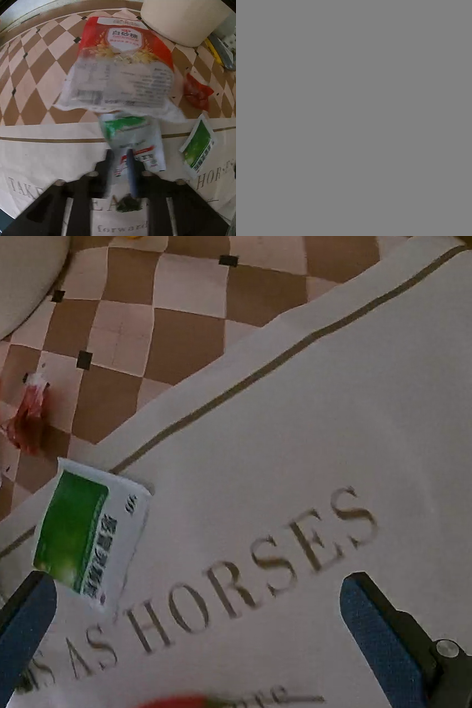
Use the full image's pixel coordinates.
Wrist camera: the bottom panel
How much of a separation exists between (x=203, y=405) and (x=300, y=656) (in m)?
0.129

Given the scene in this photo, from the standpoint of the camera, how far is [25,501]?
0.616 ft

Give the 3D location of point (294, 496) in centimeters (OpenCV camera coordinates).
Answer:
(2.6, 1.1, 15.2)

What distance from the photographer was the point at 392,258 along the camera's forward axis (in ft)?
0.511

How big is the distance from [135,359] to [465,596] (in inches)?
8.36

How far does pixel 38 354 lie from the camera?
0.204 meters

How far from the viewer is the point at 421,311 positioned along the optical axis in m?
0.149

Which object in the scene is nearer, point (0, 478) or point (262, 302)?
point (262, 302)

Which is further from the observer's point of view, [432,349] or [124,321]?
[124,321]

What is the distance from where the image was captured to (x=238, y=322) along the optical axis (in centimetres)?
17.1

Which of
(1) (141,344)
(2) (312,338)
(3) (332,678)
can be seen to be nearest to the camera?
(3) (332,678)

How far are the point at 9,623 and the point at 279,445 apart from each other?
0.422ft

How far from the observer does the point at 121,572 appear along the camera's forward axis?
0.541 feet

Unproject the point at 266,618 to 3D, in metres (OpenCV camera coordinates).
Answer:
(0.015, 0.066, 0.147)

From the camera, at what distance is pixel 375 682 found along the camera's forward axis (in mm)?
130

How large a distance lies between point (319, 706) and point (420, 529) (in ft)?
0.311

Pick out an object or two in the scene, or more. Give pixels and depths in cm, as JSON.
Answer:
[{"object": "cloth", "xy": [423, 433], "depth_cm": 14.3}]

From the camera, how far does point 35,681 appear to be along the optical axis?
0.168 meters
